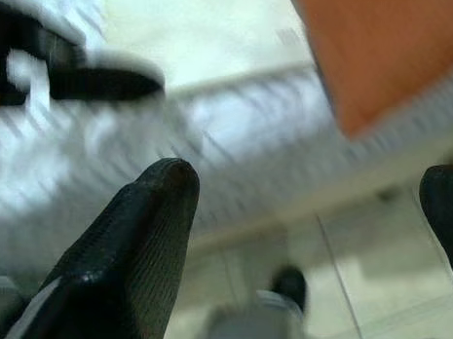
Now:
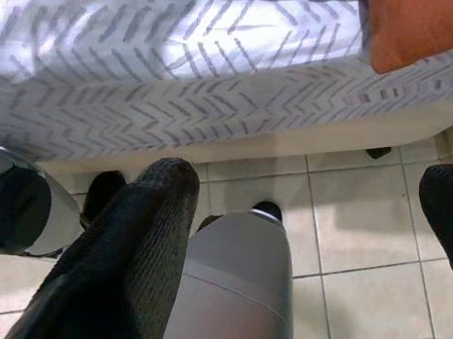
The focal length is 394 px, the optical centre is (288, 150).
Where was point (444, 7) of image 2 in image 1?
[387, 66]
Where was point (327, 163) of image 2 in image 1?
[340, 214]
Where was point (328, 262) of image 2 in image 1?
[362, 315]
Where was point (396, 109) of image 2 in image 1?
[386, 154]
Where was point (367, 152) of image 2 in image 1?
[377, 196]
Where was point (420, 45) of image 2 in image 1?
[375, 105]
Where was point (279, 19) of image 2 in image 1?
[242, 104]
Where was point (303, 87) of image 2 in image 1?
[283, 158]
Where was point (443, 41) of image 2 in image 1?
[396, 97]
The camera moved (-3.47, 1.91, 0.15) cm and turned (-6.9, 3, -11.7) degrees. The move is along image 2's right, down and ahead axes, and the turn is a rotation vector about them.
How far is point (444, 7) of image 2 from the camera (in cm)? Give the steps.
Same point in image 1: (387, 66)
Lens distortion: small
With the camera's turn undone = (387, 66) rotated by (6.9, -3, 11.7) degrees = (388, 37)
Parallax in x = 388 - 444 = -56 px
Pixels from centre = 388 - 288 = 100 px
Depth = (focal length × move right - pixels from centre × move ahead) / parallax = (394 × (-3.47) - 100 × 0.15) / (-56) = (-1367.18 - 15) / (-56) = -1382.18 / (-56) = 24.7 cm
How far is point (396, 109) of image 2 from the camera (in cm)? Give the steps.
Same point in image 1: (386, 154)
Lens distortion: small
With the camera's turn undone = (386, 154) rotated by (6.9, -3, 11.7) degrees = (367, 125)
Parallax in x = 367 - 396 = -29 px
Pixels from centre = 367 - 288 = 79 px
Depth = (focal length × move right - pixels from centre × move ahead) / parallax = (394 × (-3.47) - 79 × 0.15) / (-29) = (-1367.18 - 11.85) / (-29) = -1379.03 / (-29) = 47.6 cm
